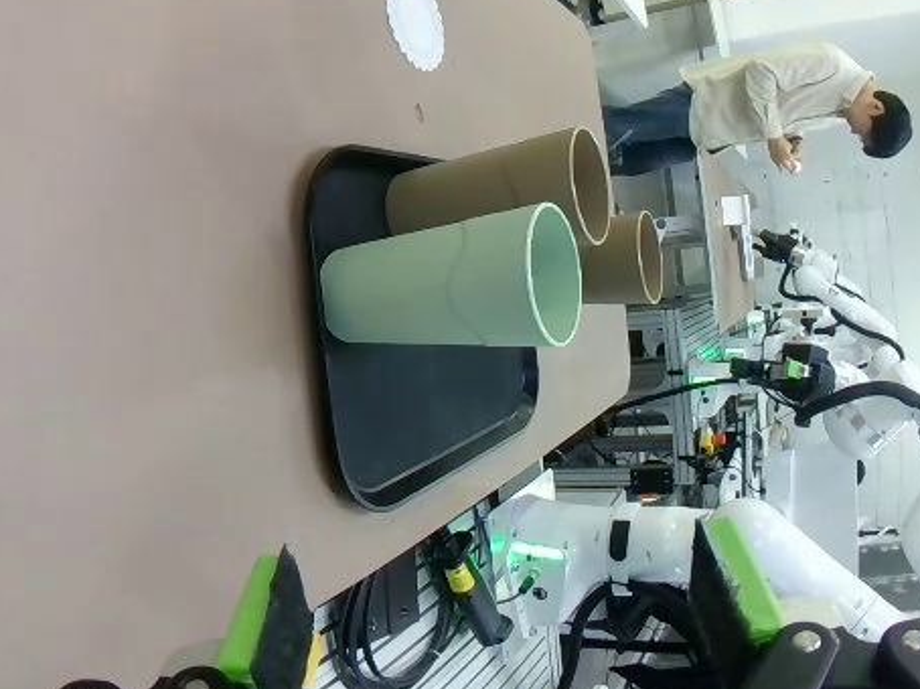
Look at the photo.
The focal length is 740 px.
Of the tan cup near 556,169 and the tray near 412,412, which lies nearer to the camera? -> tan cup
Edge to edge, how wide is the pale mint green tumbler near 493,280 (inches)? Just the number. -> 2.8
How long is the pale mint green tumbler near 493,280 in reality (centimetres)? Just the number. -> 17.0
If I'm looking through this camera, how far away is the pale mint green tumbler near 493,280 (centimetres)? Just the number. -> 40.8
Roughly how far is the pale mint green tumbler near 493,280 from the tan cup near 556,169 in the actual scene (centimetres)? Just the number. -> 11.5
